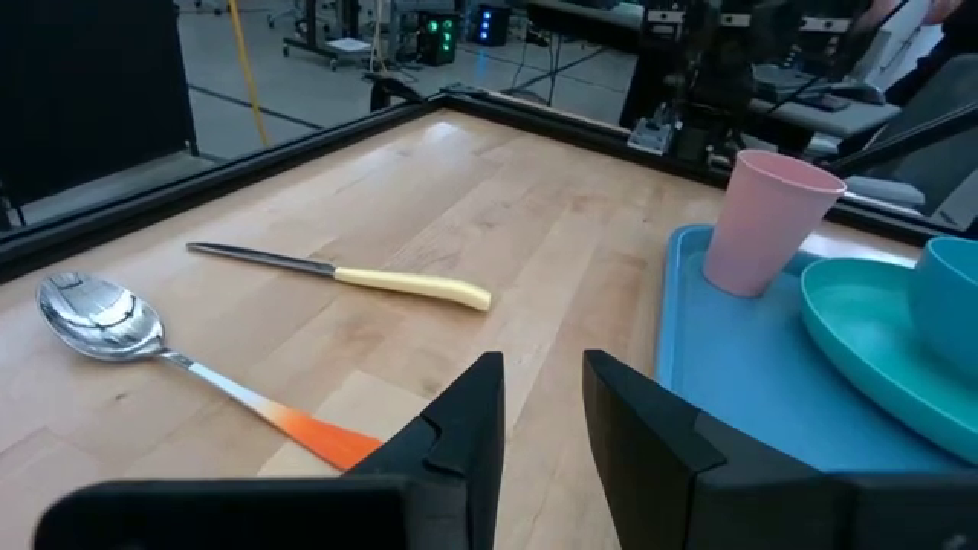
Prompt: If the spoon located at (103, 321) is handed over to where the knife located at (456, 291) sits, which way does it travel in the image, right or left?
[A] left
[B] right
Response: B

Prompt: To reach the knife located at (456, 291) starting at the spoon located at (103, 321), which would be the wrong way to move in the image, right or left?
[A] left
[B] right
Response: A

